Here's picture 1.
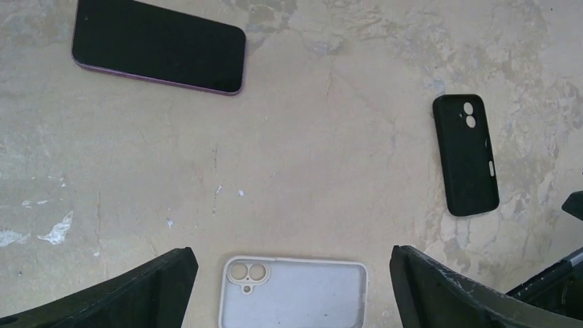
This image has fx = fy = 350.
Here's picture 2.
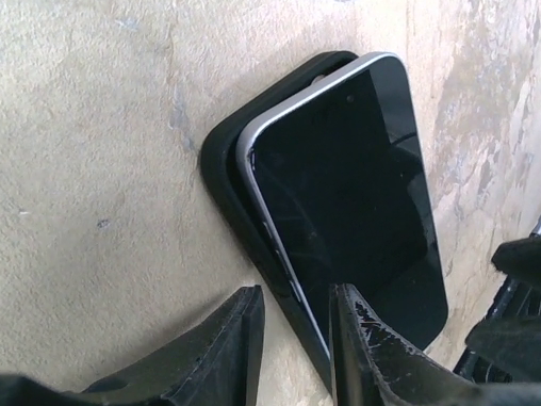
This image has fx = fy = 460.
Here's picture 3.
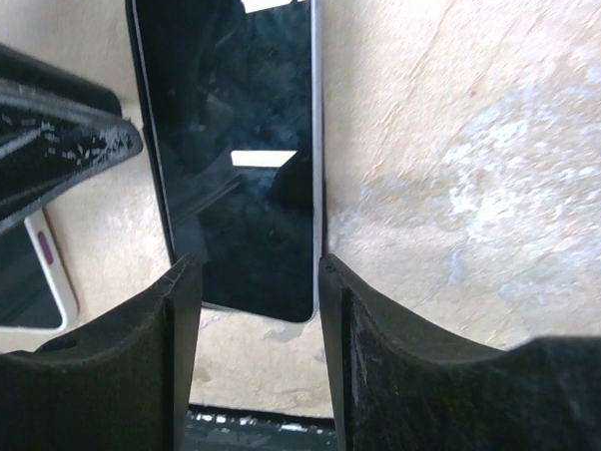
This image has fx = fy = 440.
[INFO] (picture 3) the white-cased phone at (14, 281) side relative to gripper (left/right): Left
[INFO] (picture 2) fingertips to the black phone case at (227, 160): 2 inches
